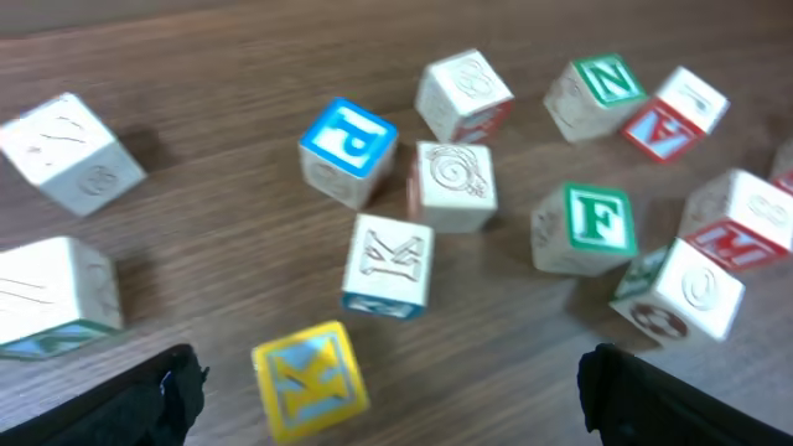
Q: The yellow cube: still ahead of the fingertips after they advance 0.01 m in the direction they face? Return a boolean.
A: true
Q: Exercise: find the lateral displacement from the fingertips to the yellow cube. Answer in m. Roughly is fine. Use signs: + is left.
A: 0.03
